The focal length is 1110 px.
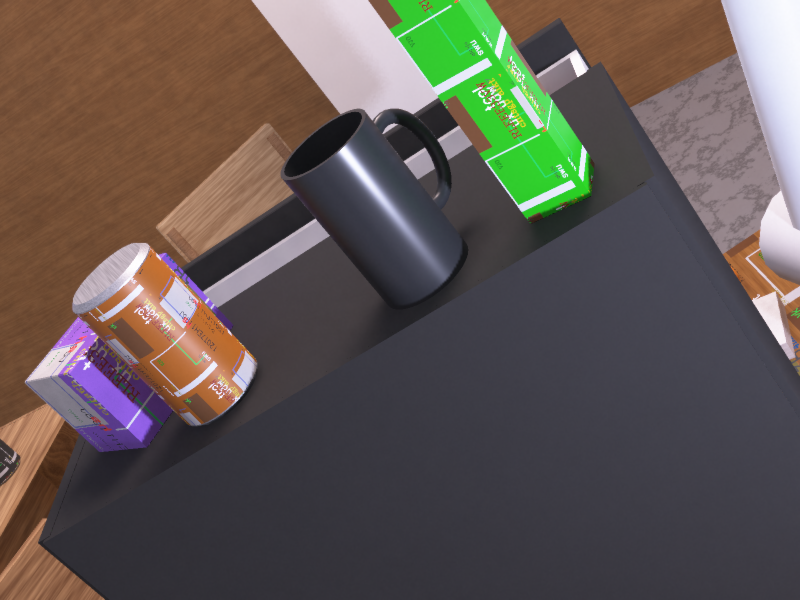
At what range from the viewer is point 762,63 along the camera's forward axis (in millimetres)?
933

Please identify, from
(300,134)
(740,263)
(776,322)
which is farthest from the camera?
(300,134)

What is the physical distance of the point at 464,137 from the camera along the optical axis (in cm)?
101.8

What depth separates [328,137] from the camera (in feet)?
2.363

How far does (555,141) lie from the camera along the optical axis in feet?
2.171

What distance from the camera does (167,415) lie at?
82.1cm

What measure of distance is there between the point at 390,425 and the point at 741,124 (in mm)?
2766

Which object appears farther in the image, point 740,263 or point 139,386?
point 740,263

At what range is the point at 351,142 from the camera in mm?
663

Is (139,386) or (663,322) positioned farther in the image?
(139,386)

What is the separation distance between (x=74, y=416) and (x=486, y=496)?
1.011ft

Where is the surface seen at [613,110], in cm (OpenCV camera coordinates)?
(14.3, -12.7, 74.7)

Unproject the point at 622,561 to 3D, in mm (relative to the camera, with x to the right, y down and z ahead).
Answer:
(161, 189, 808)

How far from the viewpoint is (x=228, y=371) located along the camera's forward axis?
758 mm

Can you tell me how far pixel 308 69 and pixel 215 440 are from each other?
4.527 ft

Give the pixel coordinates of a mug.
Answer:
[379, 204]

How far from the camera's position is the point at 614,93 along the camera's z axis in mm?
765

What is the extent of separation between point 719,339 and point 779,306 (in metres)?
0.627
